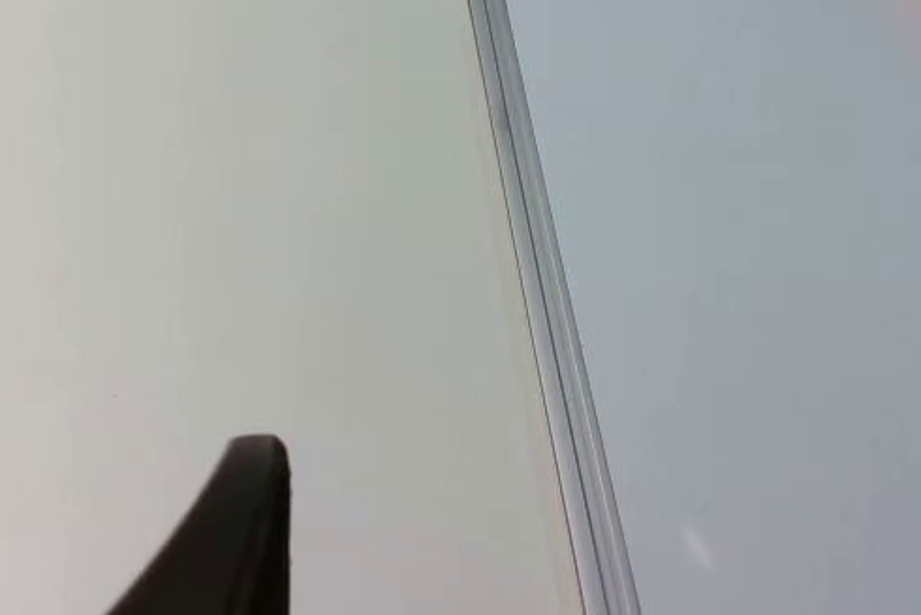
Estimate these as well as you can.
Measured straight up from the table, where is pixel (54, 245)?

approx. 0.0 cm

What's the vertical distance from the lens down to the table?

approx. 38.0 cm

